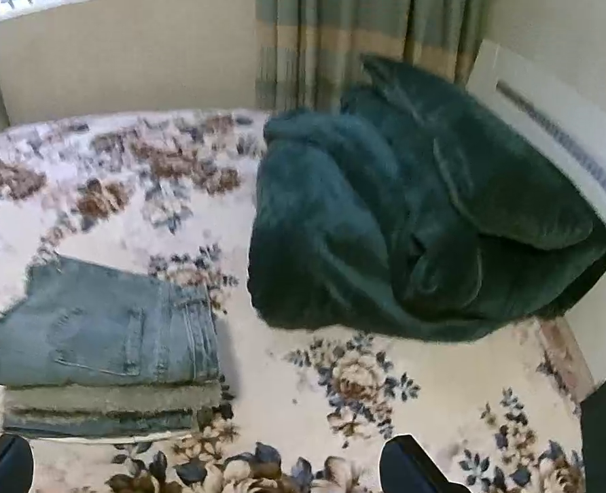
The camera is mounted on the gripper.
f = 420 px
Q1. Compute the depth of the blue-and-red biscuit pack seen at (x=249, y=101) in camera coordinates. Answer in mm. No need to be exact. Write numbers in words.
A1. blue-and-red biscuit pack not visible

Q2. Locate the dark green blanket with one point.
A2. (x=412, y=230)

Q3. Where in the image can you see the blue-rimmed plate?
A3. not found

